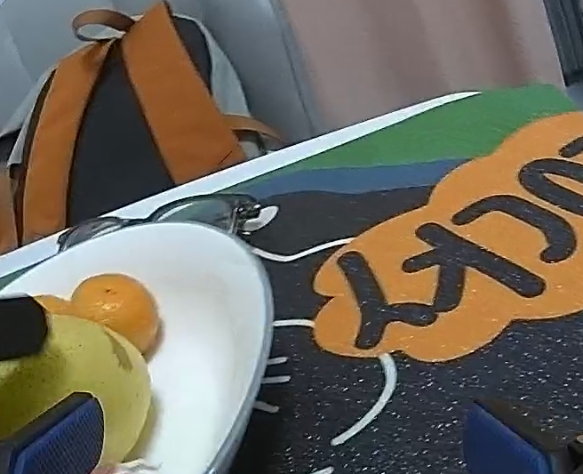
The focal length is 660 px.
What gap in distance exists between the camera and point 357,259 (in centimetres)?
28.6

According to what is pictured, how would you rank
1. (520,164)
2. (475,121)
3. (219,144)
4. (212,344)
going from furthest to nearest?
(219,144) → (475,121) → (520,164) → (212,344)

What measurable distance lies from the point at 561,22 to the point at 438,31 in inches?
13.31

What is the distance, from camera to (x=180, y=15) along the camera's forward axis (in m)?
0.675

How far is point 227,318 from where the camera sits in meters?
0.246

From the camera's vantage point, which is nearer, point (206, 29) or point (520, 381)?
point (520, 381)

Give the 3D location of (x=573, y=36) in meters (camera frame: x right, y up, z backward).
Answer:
(0.698, 0.495, -1.482)

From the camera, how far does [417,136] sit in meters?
0.345

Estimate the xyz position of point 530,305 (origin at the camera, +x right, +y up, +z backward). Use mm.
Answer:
(84, -24, -222)

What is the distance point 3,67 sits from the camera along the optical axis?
797 mm

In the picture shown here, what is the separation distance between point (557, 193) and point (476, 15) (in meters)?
1.259

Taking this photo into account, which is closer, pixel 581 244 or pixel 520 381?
pixel 520 381

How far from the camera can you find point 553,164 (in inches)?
10.97

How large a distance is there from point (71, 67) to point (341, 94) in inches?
34.28

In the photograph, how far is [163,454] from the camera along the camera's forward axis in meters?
0.230

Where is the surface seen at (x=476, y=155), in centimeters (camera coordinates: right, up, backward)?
(8.9, 3.9, -30.8)

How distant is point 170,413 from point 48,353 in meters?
0.067

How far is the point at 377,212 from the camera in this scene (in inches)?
12.06

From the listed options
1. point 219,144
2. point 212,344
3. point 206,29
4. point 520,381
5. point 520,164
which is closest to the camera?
point 520,381

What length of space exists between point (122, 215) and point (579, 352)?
31.0 cm

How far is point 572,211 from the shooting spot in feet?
0.820

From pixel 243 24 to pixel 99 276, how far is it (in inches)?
17.07

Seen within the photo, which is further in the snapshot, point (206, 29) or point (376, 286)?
point (206, 29)
